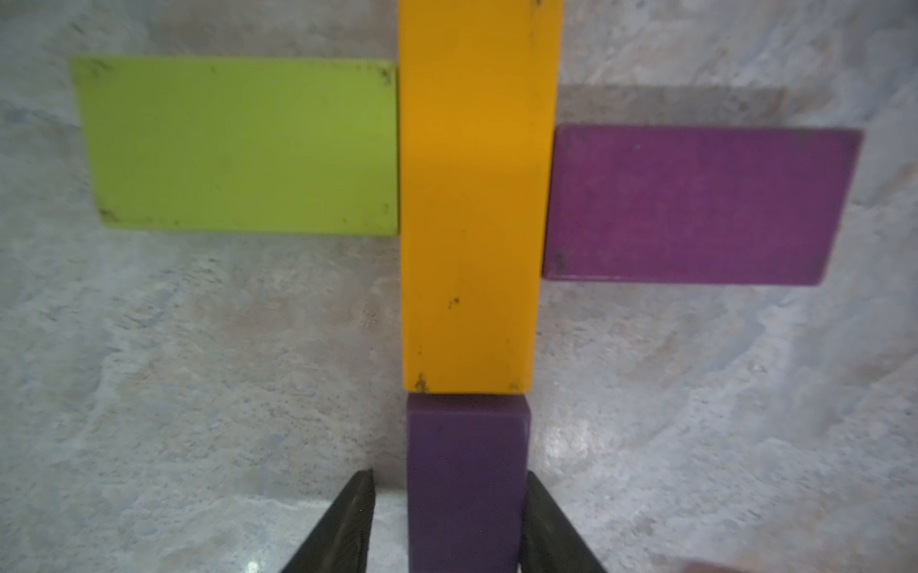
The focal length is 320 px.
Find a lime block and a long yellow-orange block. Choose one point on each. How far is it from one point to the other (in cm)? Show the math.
Lime block: at (238, 144), depth ≈ 6.1 cm
Long yellow-orange block: at (472, 199), depth ≈ 6.2 cm
Gap across the image ≈ 4.5 cm
Depth gap = 6.2 - 6.1 = 0.1 cm
Distance = sqrt(gap across the image^2 + depth gap^2) = sqrt(4.5^2 + 0.1^2) = 4.5 cm
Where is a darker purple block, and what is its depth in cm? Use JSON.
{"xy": [467, 476], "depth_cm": 7.5}
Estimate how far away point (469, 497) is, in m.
0.08
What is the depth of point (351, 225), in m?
0.06
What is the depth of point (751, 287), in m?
0.08
